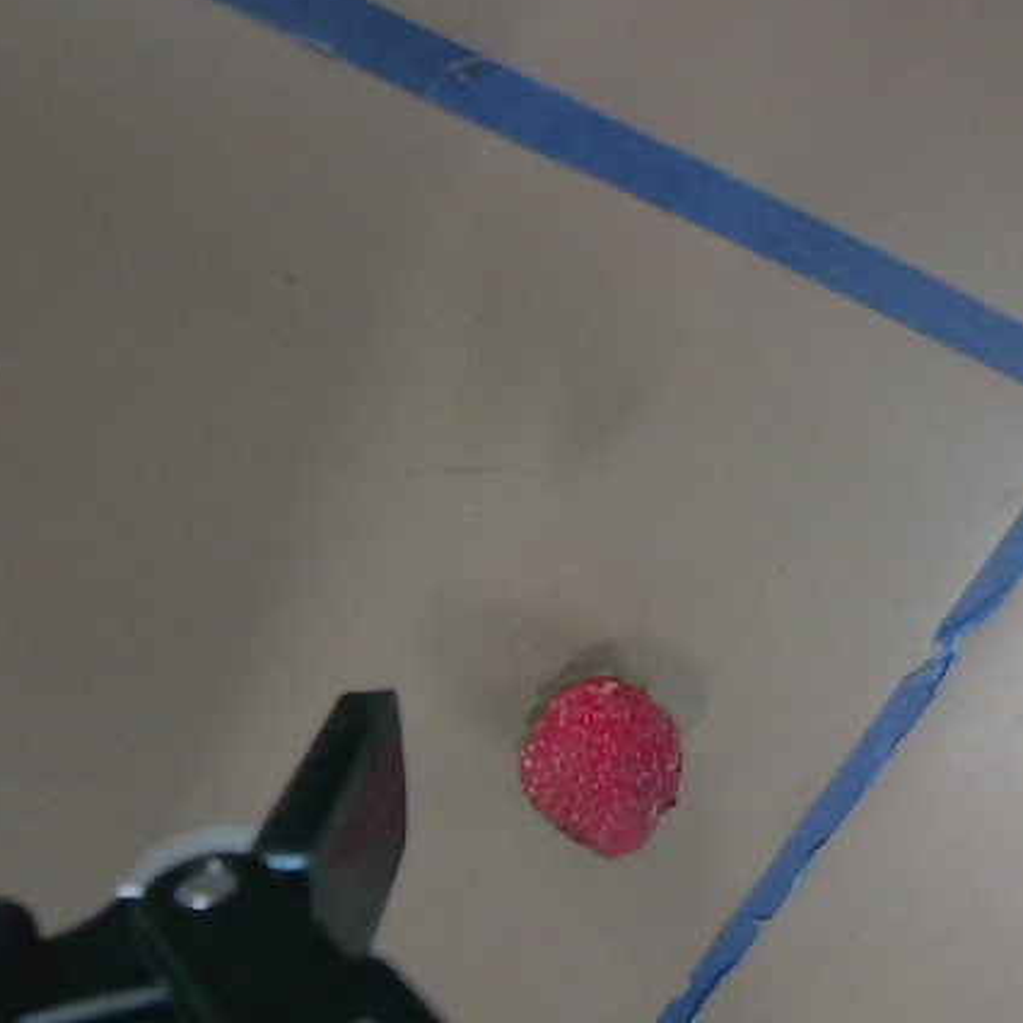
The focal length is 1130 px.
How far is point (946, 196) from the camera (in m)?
0.194
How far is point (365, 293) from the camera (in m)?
0.185
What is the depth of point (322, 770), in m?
0.121
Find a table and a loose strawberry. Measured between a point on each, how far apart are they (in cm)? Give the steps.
Table: at (228, 297), depth ≈ 18.1 cm
Loose strawberry: at (604, 763), depth ≈ 20.9 cm
Gap across the image ≈ 10.2 cm
Depth gap = 20.9 − 18.1 = 2.8 cm
Straight-line distance = √(gap across the image² + depth gap²) = √(10.2² + 2.8²) = 10.6 cm
